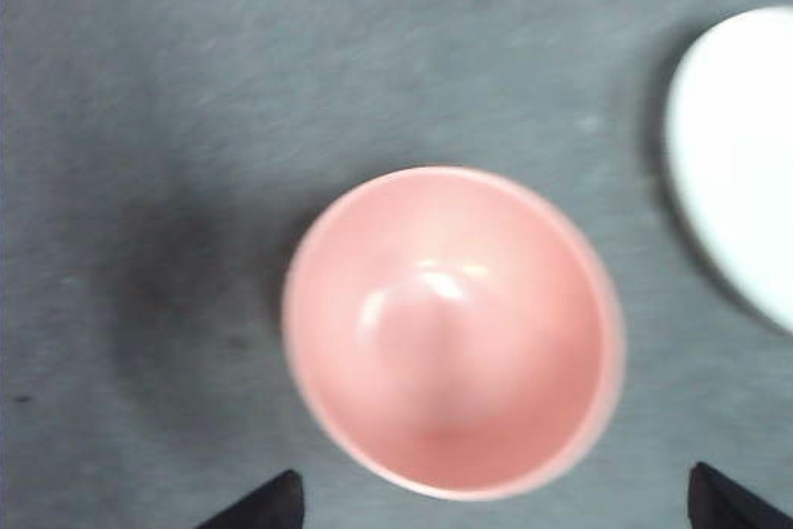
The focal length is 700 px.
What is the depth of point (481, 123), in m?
0.338
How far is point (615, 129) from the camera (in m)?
0.364
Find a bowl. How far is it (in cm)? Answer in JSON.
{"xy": [454, 325], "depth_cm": 30.1}
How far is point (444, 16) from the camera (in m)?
0.349
